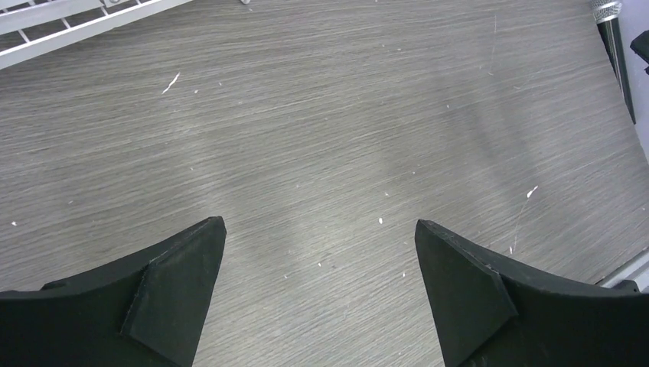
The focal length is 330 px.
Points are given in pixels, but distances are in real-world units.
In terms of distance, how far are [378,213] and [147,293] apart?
283 mm

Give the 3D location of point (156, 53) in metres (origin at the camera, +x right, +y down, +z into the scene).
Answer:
(-0.150, -0.117, 0.293)

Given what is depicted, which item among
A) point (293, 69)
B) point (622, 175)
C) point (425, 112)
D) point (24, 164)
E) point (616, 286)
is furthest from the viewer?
point (622, 175)

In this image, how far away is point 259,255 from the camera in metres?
0.298

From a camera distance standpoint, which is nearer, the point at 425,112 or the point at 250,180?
the point at 250,180

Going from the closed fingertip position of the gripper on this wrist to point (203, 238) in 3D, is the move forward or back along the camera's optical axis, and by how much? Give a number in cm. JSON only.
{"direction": "back", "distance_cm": 2.7}

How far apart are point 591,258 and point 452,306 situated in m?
0.488

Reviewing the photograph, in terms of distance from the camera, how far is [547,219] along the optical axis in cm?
43.6

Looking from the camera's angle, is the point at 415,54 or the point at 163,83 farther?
the point at 415,54

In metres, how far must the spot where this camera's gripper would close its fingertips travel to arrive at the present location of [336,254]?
0.183

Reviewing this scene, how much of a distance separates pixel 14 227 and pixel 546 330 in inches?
12.69

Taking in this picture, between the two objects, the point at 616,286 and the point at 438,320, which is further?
the point at 616,286

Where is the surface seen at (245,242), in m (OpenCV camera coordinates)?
(-0.071, 0.053, 0.296)

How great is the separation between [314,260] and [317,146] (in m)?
0.113

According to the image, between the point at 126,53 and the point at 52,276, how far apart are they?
7.44 inches

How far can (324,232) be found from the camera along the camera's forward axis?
0.323 meters

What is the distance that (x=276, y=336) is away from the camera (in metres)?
0.292

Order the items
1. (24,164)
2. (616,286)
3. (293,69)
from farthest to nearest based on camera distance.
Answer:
1. (616,286)
2. (293,69)
3. (24,164)

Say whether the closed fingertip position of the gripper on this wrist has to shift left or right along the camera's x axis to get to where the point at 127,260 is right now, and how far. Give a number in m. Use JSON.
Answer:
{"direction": "left", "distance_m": 0.052}

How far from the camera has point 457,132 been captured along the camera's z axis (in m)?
0.404

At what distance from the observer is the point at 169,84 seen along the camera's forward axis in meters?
0.293

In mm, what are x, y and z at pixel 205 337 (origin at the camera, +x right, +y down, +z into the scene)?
(-99, 127, 272)

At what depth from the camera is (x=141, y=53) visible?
28.9cm

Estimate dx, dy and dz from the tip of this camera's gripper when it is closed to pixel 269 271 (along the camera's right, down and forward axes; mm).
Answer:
(-47, 60, 150)

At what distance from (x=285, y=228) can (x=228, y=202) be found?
58 mm

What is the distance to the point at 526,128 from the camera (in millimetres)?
450

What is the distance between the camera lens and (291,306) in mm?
301
